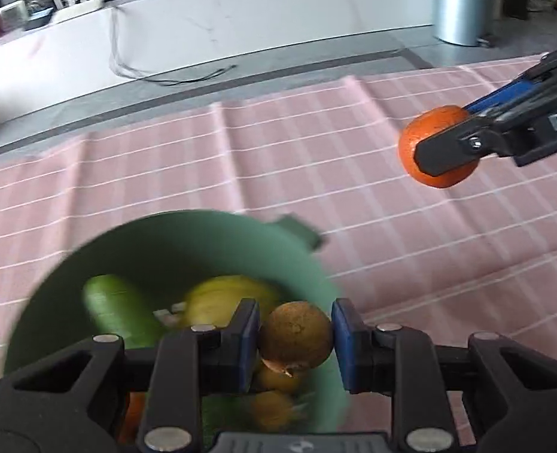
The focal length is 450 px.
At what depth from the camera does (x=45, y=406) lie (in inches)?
2.55

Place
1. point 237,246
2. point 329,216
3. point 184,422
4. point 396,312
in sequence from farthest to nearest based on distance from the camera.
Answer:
point 329,216
point 396,312
point 237,246
point 184,422

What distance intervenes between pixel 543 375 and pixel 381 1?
1797 millimetres

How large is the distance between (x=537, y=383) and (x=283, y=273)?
0.651 ft

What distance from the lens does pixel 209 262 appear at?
0.973 feet

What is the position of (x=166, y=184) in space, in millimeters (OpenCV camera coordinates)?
(-113, -42, 439)

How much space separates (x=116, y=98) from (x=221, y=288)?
1.424 meters

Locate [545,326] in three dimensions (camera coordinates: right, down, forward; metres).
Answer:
(0.192, 0.075, 0.276)

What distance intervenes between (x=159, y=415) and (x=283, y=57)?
5.338 feet

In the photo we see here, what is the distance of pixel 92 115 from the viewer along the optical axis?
1422 millimetres

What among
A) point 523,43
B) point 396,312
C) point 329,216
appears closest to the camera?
point 396,312

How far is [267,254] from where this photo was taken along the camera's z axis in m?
0.272

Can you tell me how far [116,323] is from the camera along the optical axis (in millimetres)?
236

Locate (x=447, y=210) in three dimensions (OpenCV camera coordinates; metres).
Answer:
(0.146, -0.013, 0.368)

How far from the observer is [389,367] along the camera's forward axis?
102mm

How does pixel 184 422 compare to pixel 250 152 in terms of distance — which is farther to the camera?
pixel 250 152

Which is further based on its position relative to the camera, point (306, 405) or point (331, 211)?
point (331, 211)

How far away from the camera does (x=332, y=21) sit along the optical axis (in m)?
1.599

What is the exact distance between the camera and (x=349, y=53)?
1544 mm

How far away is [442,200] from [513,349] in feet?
1.012

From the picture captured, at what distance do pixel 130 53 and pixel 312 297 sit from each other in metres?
1.514

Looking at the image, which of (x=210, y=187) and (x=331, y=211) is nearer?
(x=331, y=211)

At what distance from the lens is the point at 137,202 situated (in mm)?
423
